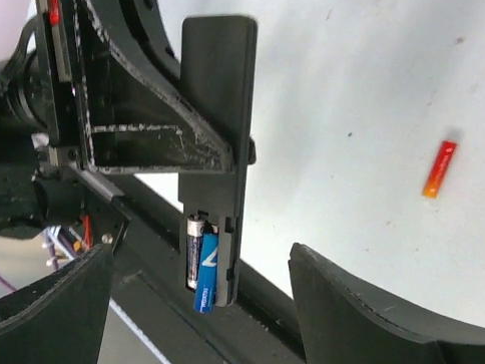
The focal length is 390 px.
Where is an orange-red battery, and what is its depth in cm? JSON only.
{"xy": [441, 169], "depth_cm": 28.6}
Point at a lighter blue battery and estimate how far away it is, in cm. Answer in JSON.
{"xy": [209, 277], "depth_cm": 21.3}
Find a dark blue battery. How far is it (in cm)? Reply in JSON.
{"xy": [194, 250], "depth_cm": 21.6}
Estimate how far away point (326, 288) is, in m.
0.10
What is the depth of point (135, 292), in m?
0.49
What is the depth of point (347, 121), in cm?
33.2
